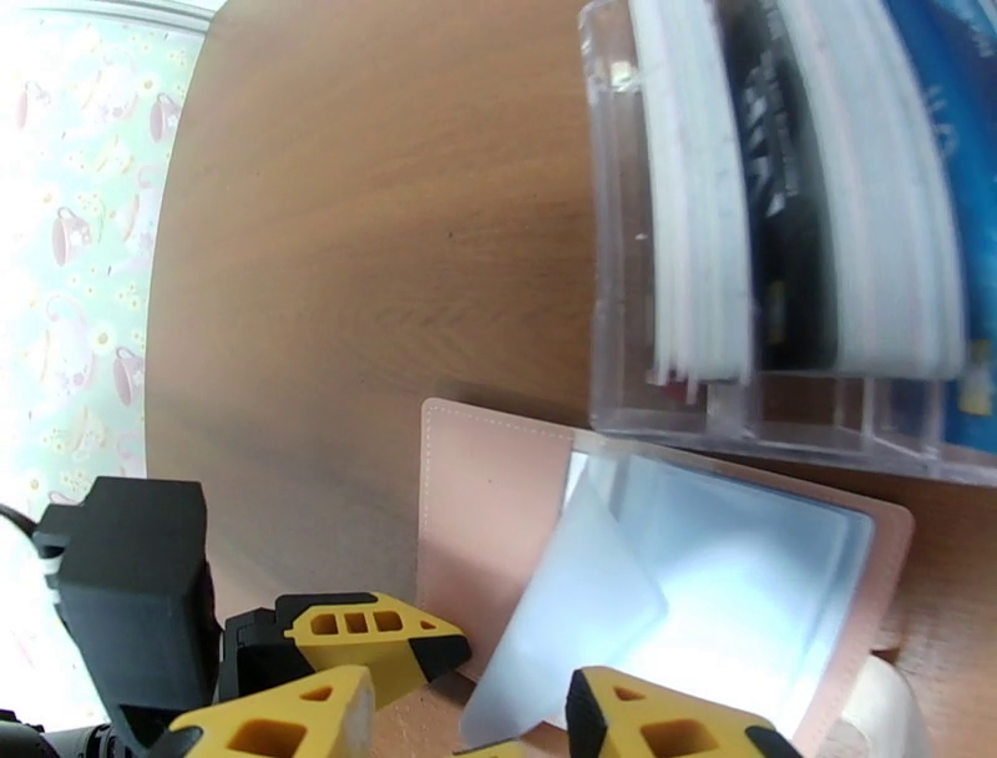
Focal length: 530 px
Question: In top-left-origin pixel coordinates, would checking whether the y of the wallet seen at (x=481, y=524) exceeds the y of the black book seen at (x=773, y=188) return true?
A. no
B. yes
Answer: B

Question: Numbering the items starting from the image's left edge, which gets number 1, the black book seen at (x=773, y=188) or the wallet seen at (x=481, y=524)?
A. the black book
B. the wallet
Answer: B

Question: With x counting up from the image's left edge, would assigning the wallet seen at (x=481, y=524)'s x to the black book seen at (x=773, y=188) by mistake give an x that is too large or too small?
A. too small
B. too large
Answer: A

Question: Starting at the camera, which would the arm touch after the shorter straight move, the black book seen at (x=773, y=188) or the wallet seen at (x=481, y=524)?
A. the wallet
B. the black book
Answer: B

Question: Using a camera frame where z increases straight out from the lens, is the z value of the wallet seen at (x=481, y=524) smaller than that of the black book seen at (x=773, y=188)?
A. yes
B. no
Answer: B

